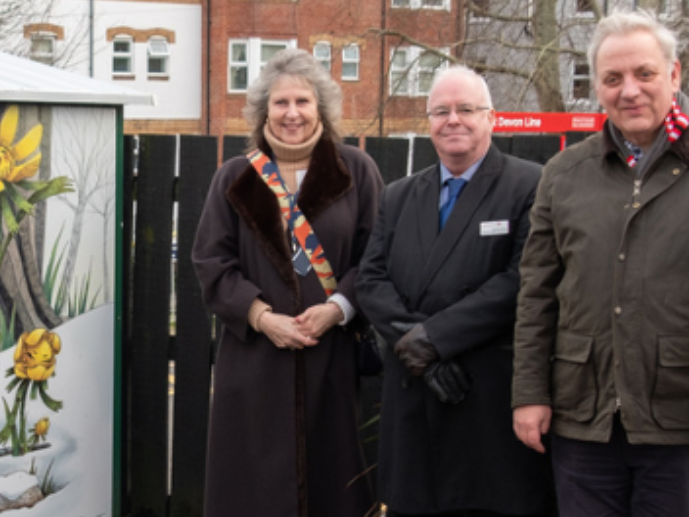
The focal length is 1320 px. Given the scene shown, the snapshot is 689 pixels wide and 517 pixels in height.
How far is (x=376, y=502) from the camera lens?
16.1 feet

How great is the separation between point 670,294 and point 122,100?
10.2 ft

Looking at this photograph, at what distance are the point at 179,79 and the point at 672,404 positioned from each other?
132 ft

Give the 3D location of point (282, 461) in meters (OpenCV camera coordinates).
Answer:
(-0.22, 0.73, 4.73)

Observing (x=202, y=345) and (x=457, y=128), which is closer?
(x=457, y=128)

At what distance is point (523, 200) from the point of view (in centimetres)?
435

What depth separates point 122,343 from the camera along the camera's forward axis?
6.15m

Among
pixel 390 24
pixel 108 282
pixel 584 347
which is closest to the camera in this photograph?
pixel 584 347

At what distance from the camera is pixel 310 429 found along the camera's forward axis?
4.77m

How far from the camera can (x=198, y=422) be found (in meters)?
6.15

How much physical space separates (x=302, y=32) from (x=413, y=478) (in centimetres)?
4073

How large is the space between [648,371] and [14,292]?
111 inches

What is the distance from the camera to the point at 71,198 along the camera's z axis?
19.1 feet

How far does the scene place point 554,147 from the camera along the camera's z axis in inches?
204

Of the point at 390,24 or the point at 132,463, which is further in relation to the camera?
the point at 390,24

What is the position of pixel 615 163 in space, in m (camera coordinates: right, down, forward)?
(0.80, -0.28, 3.99)

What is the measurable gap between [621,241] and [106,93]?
2.85 meters

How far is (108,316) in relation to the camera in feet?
19.9

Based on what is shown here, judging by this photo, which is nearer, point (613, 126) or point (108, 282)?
point (613, 126)

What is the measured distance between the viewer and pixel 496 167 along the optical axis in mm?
4394

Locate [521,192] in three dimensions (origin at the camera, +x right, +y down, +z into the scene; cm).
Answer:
(57, -21, 436)

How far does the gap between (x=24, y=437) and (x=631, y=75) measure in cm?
308

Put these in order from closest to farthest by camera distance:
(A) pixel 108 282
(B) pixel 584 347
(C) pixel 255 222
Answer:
(B) pixel 584 347 < (C) pixel 255 222 < (A) pixel 108 282
